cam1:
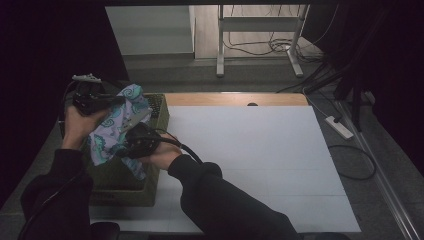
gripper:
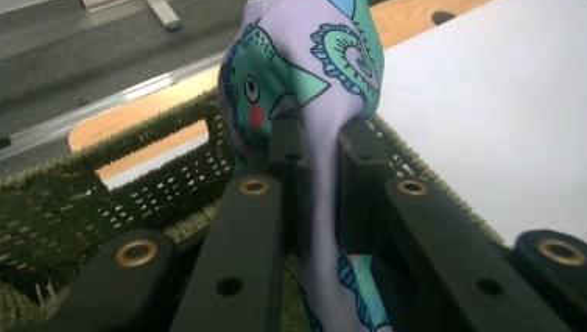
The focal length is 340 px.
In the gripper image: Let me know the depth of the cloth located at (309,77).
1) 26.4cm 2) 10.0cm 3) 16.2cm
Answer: 2
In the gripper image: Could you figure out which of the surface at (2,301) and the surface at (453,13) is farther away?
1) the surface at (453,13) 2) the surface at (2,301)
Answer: 1
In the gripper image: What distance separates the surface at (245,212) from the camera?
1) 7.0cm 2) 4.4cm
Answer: 1
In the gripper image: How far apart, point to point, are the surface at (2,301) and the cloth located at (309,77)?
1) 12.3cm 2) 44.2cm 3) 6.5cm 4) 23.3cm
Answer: 4
